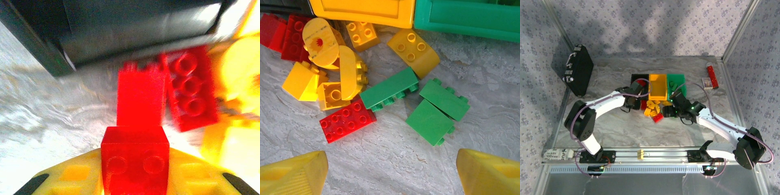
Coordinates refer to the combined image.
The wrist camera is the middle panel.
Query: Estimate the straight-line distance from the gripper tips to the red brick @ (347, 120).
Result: 11.1 centimetres.
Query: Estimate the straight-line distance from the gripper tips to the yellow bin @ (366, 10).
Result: 15.5 centimetres.
